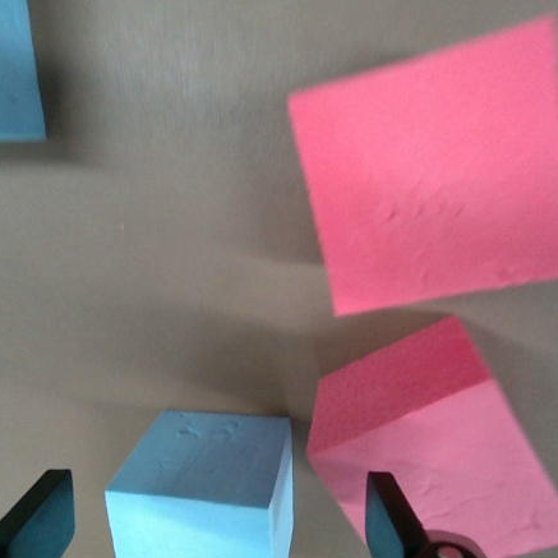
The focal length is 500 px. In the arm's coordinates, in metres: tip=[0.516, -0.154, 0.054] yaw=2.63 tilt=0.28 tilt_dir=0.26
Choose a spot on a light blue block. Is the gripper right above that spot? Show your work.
Light blue block: pixel (202, 512)
Spot straight below the gripper: (244, 437)
Gap right in the picture ≈ -0.008 m
Gap up in the picture ≈ -0.010 m
Picture right, in the arm's axes = (cos(yaw), sin(yaw)) = (cos(2.63), sin(2.63)) = (-0.872, 0.490)
Picture up, in the arm's axes = (-sin(yaw), cos(yaw)) = (-0.490, -0.872)
Move = gap right × picture right + gap up × picture up = -0.008 × (-0.872, 0.490) + (-0.010) × (-0.490, -0.872) = (0.012, 0.005) m
Goal = tip + move = (0.516, -0.154) + (0.012, 0.005) = (0.528, -0.149) m
Distance to move = √(0.012² + 0.005²) = 0.013 m
Lined up (within 0.02 m)? 0.013 < 0.02, so yes
